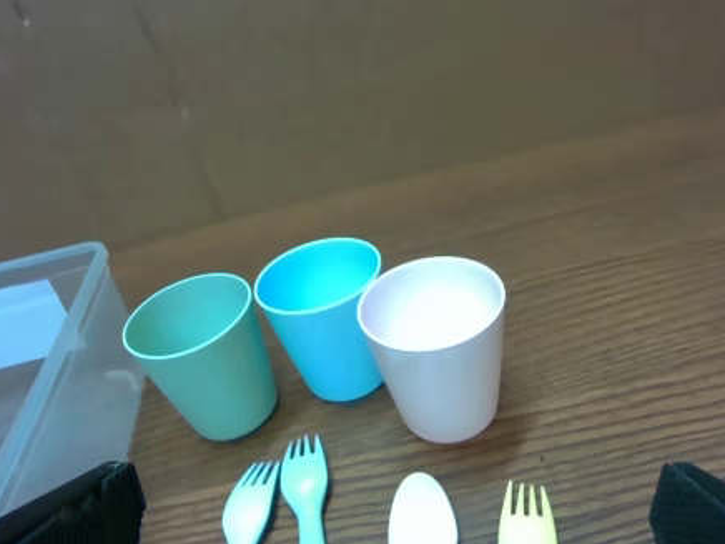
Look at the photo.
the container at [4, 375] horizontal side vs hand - Left
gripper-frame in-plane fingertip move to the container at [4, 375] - Left: 293 mm / down: 150 mm
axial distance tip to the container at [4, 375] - 268 mm
